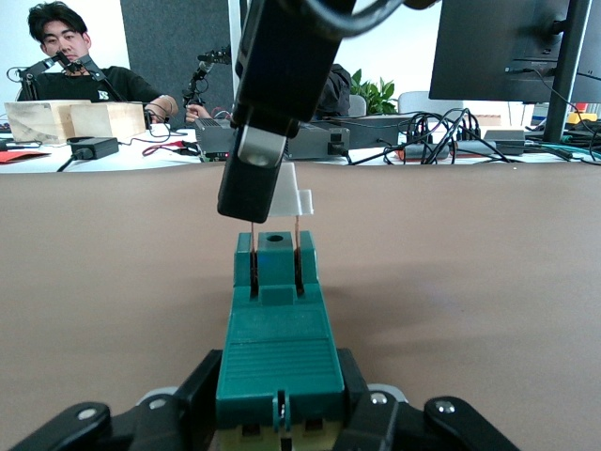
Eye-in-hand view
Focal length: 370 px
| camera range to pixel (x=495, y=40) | 783 millimetres. |
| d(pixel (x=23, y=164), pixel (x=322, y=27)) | 697 millimetres. |
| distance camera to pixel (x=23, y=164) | 622 millimetres. |
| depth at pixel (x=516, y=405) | 145 millimetres. |
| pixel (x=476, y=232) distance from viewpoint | 324 millimetres. |
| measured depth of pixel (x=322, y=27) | 128 millimetres. |
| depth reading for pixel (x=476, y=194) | 442 millimetres. |
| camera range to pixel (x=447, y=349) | 177 millimetres. |
